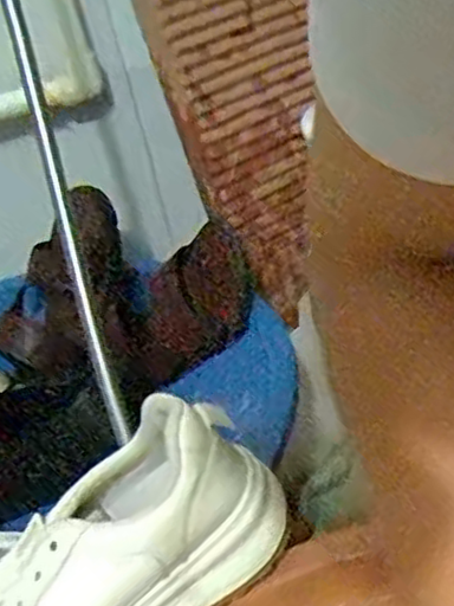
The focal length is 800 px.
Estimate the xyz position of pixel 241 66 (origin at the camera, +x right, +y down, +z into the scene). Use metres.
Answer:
(0.016, -0.248, 0.835)

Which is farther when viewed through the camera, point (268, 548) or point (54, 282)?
point (54, 282)

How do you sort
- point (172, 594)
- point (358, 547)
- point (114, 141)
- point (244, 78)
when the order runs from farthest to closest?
point (114, 141), point (244, 78), point (358, 547), point (172, 594)

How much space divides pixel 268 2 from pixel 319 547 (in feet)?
1.89

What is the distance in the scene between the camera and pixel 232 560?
437 millimetres

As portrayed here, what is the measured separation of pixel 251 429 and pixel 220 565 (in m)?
0.32

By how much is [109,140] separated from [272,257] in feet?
0.74

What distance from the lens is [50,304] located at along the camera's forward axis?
2.897ft

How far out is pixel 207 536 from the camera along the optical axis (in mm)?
428

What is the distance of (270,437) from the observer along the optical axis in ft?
2.49

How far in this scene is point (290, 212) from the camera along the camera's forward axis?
2.949 ft

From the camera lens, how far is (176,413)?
422 millimetres

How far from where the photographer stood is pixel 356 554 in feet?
1.60

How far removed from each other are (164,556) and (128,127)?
2.058ft

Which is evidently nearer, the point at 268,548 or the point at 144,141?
the point at 268,548

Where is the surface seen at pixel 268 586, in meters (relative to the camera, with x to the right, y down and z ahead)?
(0.026, 0.170, 0.485)

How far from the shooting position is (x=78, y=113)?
893mm

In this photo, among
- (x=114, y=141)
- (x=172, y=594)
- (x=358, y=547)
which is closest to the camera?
(x=172, y=594)

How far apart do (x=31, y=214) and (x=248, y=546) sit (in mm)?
785

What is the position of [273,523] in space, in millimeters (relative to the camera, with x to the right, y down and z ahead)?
(27, 123, 448)

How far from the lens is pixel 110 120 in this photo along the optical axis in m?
0.92

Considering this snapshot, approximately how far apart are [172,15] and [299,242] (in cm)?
28.4

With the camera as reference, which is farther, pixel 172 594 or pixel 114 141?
pixel 114 141
